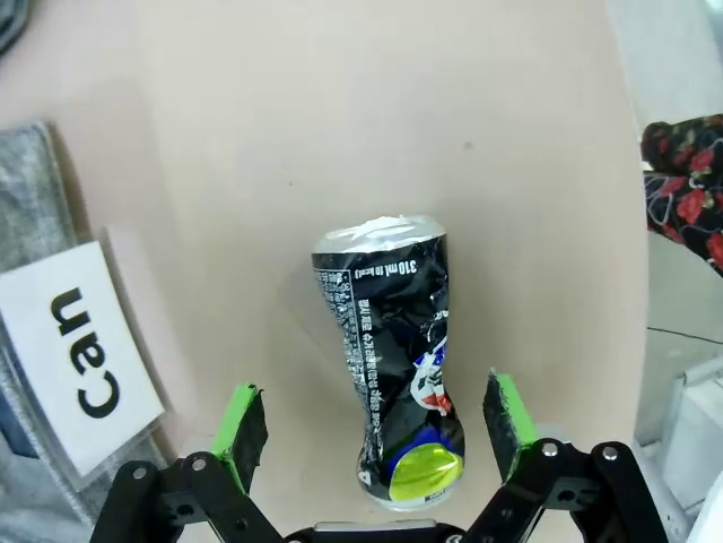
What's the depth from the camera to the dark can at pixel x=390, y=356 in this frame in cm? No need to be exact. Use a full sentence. The picture puts the dark can at pixel x=390, y=356 at a depth of 15 centimetres.
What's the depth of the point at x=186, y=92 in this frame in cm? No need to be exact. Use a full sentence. The picture puts the point at x=186, y=92 at a depth of 18 centimetres.
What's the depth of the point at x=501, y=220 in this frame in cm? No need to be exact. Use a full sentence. The picture puts the point at x=501, y=220 at a depth of 19 centimetres.
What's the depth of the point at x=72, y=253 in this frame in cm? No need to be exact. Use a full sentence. The picture puts the point at x=72, y=253 at a depth of 18 centimetres.
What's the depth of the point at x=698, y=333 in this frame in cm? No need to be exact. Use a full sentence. The picture puts the point at x=698, y=333 at a depth of 107 centimetres.
